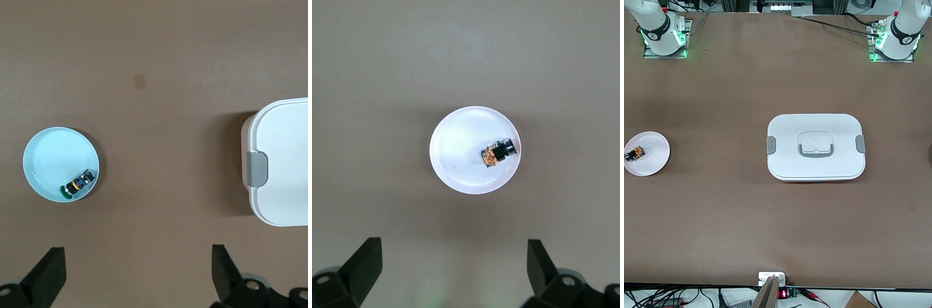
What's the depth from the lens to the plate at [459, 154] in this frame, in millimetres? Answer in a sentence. It's about 515 millimetres away.
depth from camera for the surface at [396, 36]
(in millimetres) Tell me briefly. 462 millimetres from the camera.
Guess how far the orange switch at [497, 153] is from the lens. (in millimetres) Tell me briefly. 483 millimetres or so.
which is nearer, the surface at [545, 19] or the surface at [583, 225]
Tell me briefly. The surface at [545, 19], it seems.
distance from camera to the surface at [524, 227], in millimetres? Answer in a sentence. It's roughly 556 millimetres from the lens.
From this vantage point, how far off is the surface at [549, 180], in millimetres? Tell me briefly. Close to 526 millimetres.
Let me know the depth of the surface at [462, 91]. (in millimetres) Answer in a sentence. I'd say 484 millimetres.
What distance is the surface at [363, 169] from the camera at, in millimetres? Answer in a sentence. It's about 531 millimetres away.
